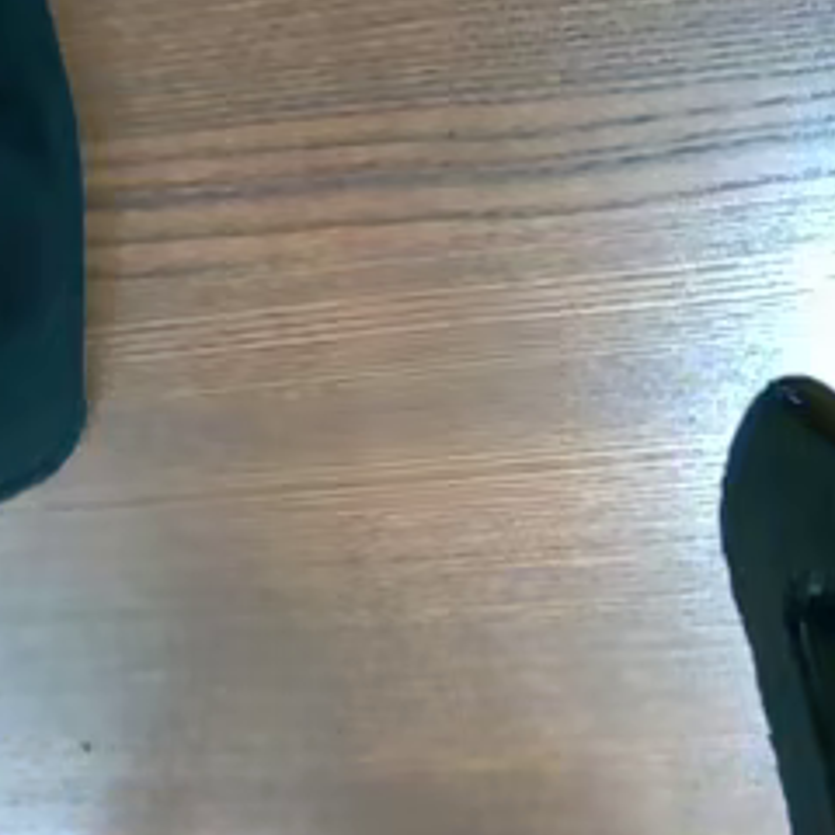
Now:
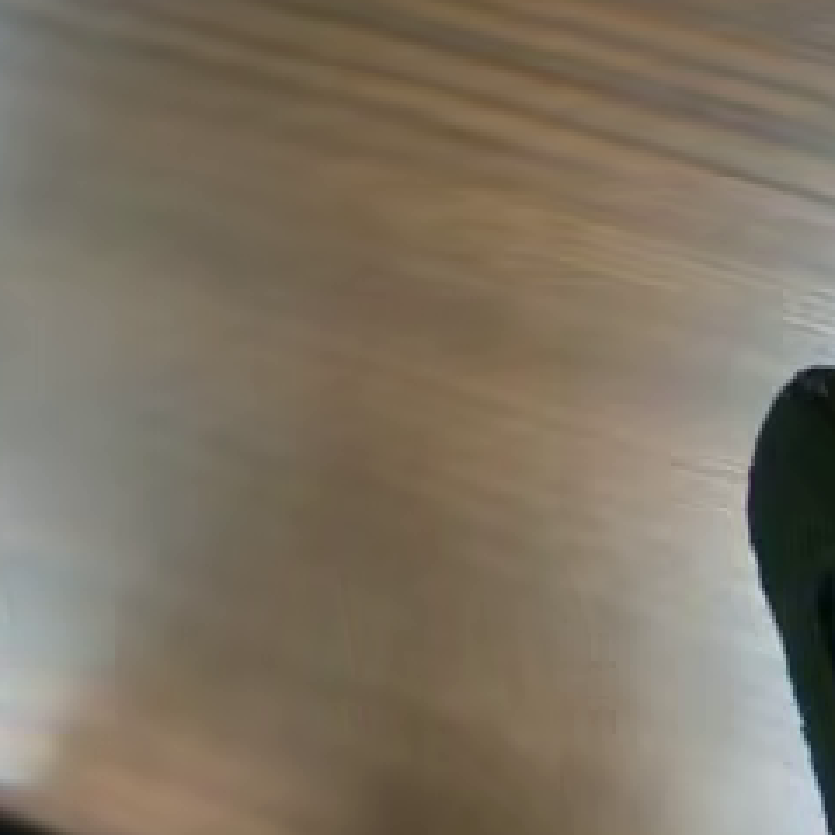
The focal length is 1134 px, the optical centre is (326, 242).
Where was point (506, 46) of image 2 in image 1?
[168, 185]
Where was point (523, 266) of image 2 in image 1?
[264, 358]
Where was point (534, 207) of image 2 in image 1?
[250, 306]
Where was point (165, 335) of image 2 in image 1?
out of view
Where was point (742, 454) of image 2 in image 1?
[510, 444]
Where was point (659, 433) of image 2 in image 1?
[437, 453]
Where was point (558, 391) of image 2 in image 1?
[340, 451]
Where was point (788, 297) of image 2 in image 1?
[481, 301]
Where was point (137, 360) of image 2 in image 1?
out of view
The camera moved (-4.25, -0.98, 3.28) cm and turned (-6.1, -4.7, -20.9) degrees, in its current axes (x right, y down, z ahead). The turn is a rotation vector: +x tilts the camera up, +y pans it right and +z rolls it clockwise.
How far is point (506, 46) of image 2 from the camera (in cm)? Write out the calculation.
In image 1: (168, 185)
Lens distortion: small
Corrected for the turn = (168, 185) rotated by (6.1, 4.7, 20.9) degrees = (311, 30)
Shift in x = 311 − 506 = -195 px
Pixels from centre = 311 − 326 = -15 px
Depth = (focal length × move right − pixels from centre × move ahead) ÷ shift = (1134 × (-4.25) − (-15) × 3.28) ÷ (-195) = (-4819.5 − (-49.2)) ÷ (-195) = -4770.3 ÷ (-195) = 24.5 cm
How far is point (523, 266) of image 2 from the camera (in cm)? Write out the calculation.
In image 1: (264, 358)
Lens distortion: small
Corrected for the turn = (264, 358) rotated by (6.1, 4.7, 20.9) degrees = (340, 227)
Shift in x = 340 − 523 = -183 px
Pixels from centre = 340 − 326 = 14 px
Depth = (focal length × move right − pixels from centre × move ahead) ÷ shift = (1134 × (-4.25) − 14 × 3.28) ÷ (-183) = (-4819.5 − 45.92) ÷ (-183) = -4865.42 ÷ (-183) = 26.6 cm
